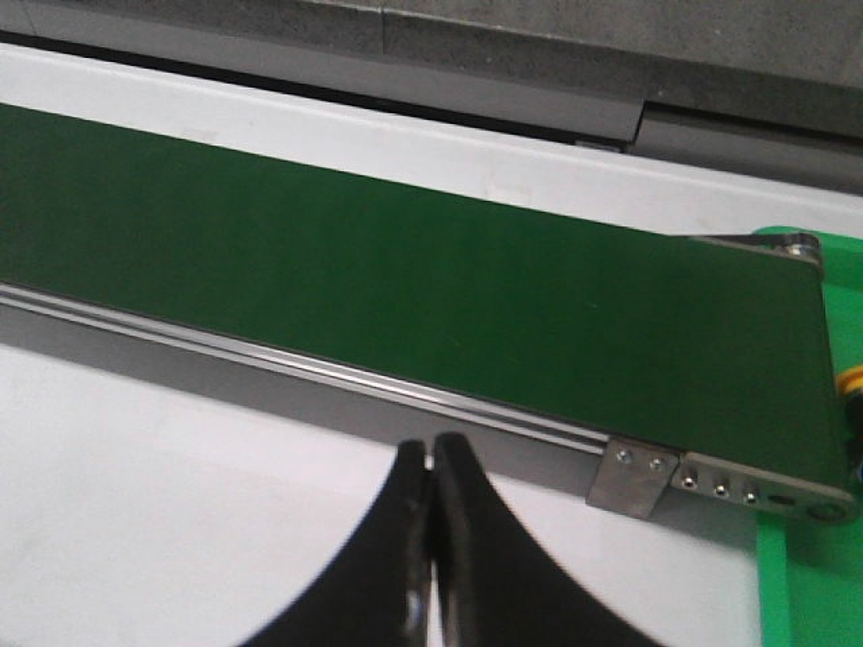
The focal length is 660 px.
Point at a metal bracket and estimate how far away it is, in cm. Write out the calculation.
Pixel: (634, 475)
Opposite edges: (600, 466), (663, 490)
Size in pixels = √((663 − 600)² + (490 − 466)²) = 67 px
True size ≈ 3.4 cm
Depth = focal length × true size / size in pixels = 660 × 3.4 / 67 = 33.5 cm
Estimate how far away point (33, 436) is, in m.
0.389
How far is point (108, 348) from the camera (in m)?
0.432
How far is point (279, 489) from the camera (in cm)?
37.3
